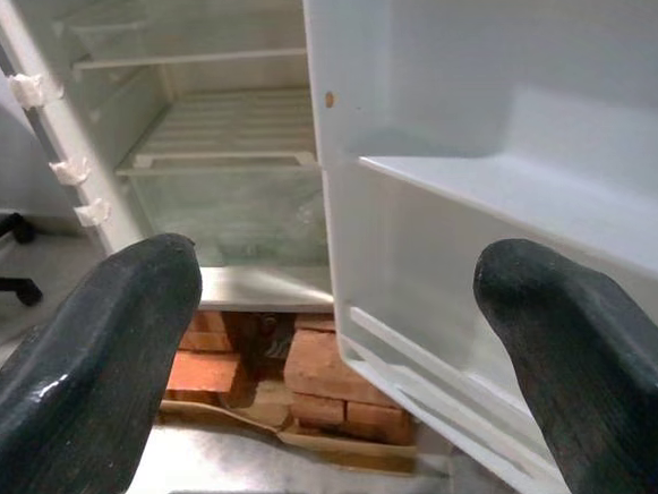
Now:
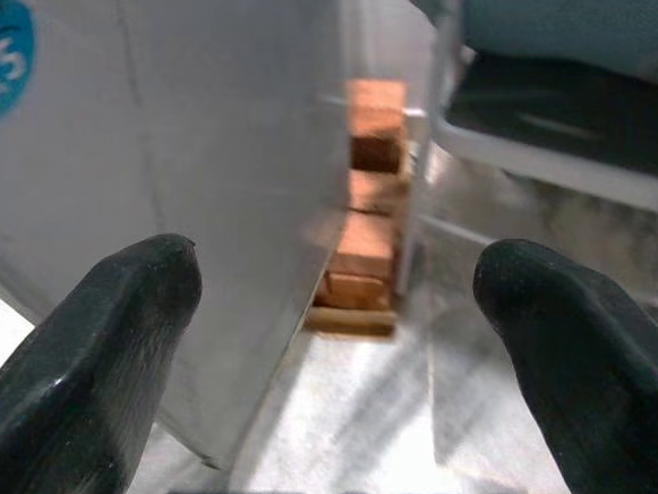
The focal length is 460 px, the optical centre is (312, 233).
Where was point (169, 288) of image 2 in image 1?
on the gripper
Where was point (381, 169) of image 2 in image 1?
hidden
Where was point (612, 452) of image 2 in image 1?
on the gripper
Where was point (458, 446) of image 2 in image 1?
out of view
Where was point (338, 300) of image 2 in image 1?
[353, 431]
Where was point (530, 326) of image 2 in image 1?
on the gripper
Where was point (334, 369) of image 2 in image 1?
out of view
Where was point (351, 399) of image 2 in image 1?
out of view
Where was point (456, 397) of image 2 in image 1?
out of view
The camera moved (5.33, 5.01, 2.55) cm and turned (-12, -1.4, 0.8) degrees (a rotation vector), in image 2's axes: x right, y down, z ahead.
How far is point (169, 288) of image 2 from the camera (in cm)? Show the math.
Match in image 1: it moves with the camera, so can't triangulate
Depth ≈ 8.5 cm
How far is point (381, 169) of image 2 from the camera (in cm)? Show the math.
Match in image 1: hidden, so can't triangulate
Depth ≈ 92.9 cm
